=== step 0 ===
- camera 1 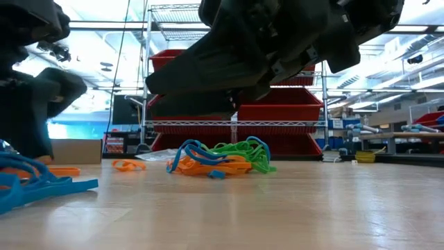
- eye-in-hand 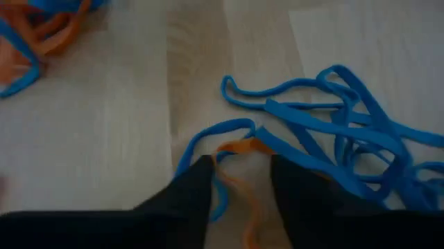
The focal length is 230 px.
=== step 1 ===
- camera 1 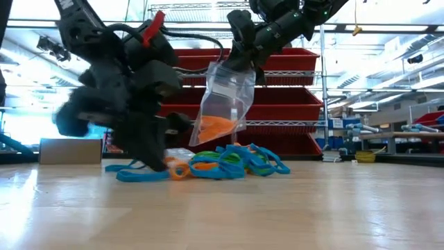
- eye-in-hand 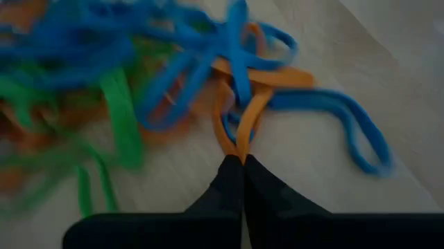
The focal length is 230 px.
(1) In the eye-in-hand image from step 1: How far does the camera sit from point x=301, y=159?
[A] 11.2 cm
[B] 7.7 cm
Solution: A
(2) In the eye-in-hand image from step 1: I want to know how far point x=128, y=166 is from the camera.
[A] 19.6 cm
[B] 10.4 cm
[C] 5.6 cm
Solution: B
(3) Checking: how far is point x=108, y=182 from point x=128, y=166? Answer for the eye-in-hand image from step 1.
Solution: 1.2 cm
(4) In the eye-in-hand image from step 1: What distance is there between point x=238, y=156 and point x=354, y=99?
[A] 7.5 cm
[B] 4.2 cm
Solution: A
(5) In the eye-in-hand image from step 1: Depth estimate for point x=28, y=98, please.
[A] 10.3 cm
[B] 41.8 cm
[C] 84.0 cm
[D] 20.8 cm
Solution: A
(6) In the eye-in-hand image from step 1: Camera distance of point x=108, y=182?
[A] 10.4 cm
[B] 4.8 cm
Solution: A
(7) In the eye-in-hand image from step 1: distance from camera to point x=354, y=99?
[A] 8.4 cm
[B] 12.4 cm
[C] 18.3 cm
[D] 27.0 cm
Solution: B
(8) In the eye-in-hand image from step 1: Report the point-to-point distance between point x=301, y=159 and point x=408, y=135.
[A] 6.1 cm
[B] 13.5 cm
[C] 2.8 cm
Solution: A
